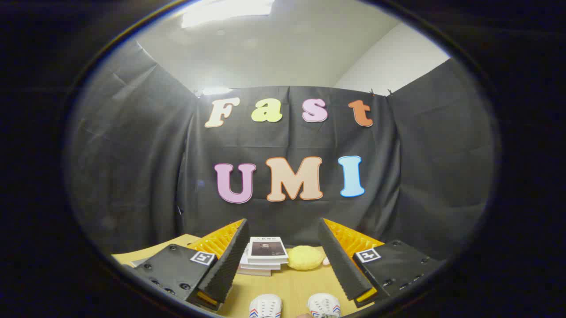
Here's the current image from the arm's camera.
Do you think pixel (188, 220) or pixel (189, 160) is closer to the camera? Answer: pixel (188, 220)
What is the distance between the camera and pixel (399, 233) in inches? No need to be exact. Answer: 28
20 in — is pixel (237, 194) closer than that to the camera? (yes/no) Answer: no
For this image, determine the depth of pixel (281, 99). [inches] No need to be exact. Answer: 45
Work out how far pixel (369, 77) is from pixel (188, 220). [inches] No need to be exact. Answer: 110
